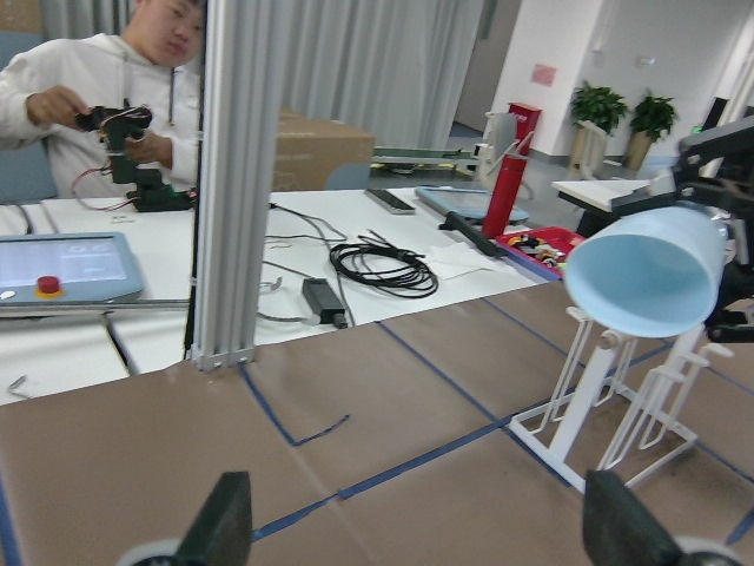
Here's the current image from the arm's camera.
Prompt: Please report the distance between the lens and the cup @ (645, 276). I need it in meters.
Response: Looks like 0.412 meters.

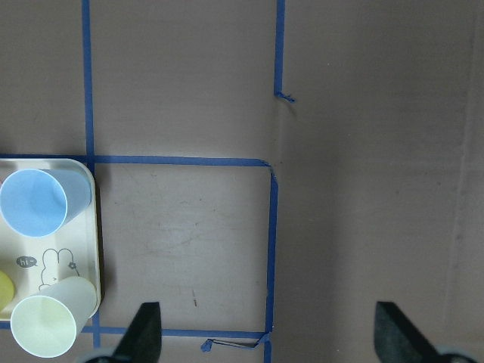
Prompt: Please report the distance between the lens and the cup @ (48, 321). I need it in meters.
Response: Looks like 0.455 meters.

